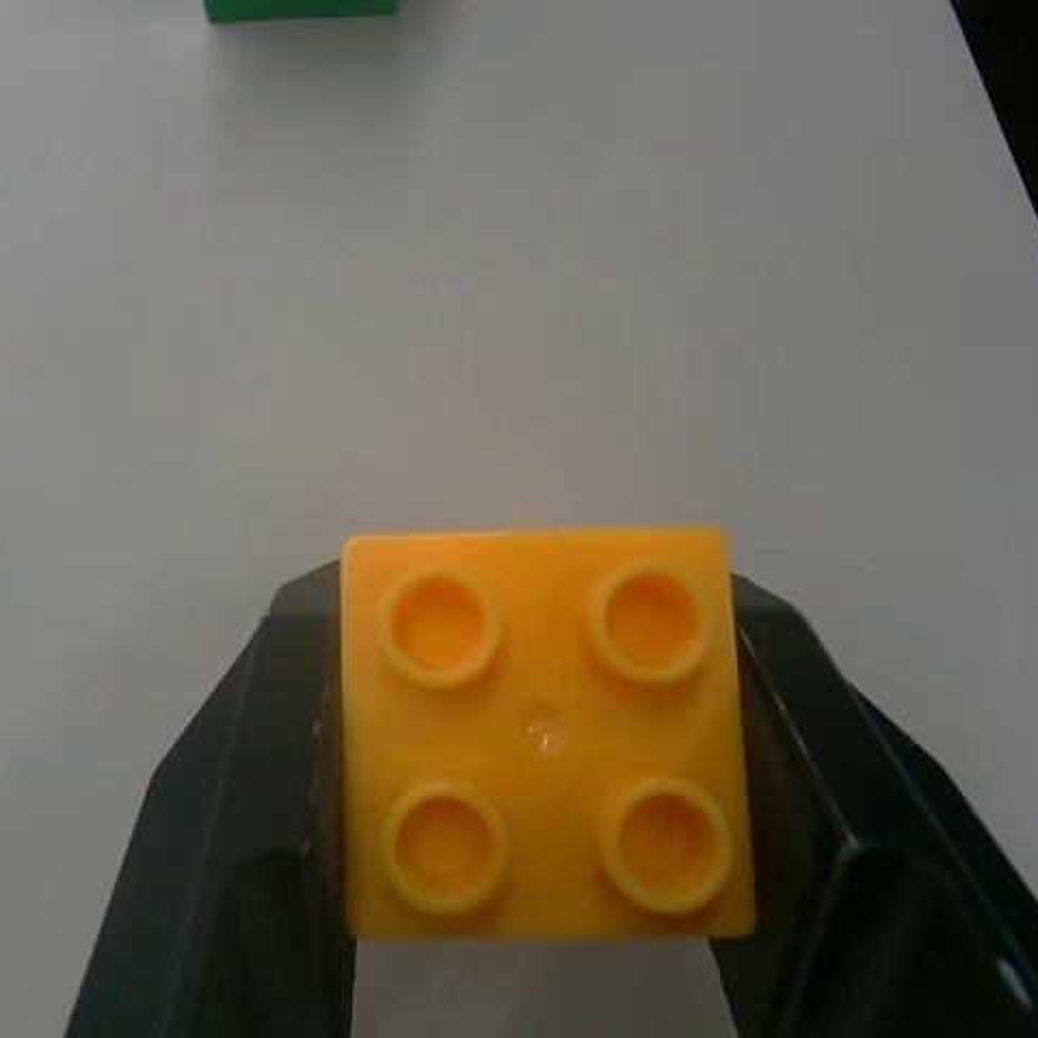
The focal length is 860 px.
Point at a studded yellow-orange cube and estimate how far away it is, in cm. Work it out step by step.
Location: (546, 751)
Edges: (544, 533), (550, 935)
Apparent size = √((550 − 544)² + (935 − 533)²) = 402 px
Real size ≈ 3.3 cm
Distance from the camera = focal length × real size / apparent size = 860 × 3.3 / 402 = 7.1 cm
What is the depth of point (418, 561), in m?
0.07
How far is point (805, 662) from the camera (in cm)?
7.1
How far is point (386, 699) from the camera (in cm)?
7.1
